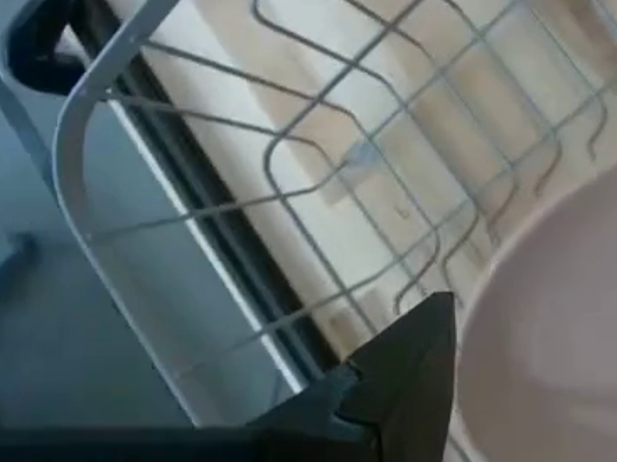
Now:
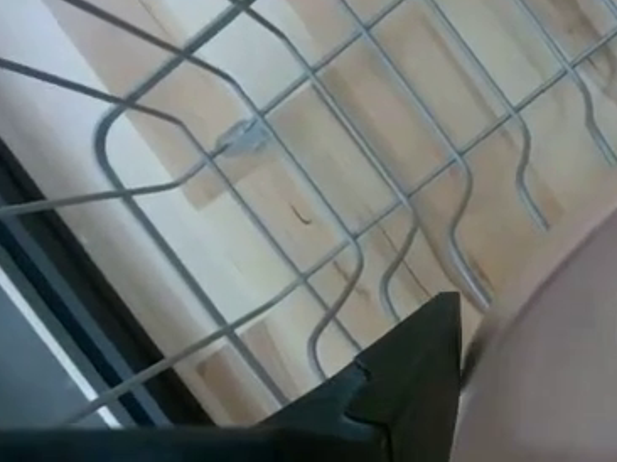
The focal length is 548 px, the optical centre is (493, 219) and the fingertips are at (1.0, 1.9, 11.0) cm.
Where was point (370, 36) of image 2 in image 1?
[444, 77]
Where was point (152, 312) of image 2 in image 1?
[298, 278]
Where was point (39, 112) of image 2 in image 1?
[232, 144]
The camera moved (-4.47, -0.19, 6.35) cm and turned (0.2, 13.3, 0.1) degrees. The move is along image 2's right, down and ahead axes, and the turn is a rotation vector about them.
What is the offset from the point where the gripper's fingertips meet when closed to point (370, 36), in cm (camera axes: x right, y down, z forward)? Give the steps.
Same point in image 1: (444, 77)
Lens distortion: small
With the camera's turn undone = (444, 77) rotated by (-0.2, -13.3, -0.1) degrees = (310, 72)
Shift in x = 310 − 370 = -60 px
Pixels from centre = 310 − 493 = -183 px
Depth = (focal length × move right − pixels from centre × move ahead) ÷ shift = (548 × (-4.47) − (-183) × 6.35) ÷ (-60) = (-2449.56 − (-1162.05)) ÷ (-60) = -1287.51 ÷ (-60) = 21.5 cm
Right of the camera = (x − centre x) × depth ÷ focal length = (370 − 493) × 21.5 ÷ 548 = -4.8 cm
Down from the camera = (y − centre y) × depth ÷ focal length = (36 − 219) × 21.5 ÷ 548 = -7.2 cm
Offset = (right, down, depth) − fingertips = (-4.8, -7.2, 21.5) − (1.0, 1.9, 11.0) = (-5.8, -9.1, 10.5) cm
Would closing now pinch that exact spot? no
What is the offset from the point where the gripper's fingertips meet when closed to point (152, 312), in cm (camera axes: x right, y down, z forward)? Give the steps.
Same point in image 1: (298, 278)
Lens distortion: small, but the parallax is too slight for a reliable depth
Estimated depth ≈ 24.5 cm
Right of the camera ≈ -15.4 cm
Down from the camera ≈ 4.2 cm
Offset = (right, down, depth) − fingertips = (-15.4, 4.2, 24.5) − (1.0, 1.9, 11.0) = (-16.4, 2.3, 13.5) cm
Would closing now pinch that exact spot? no
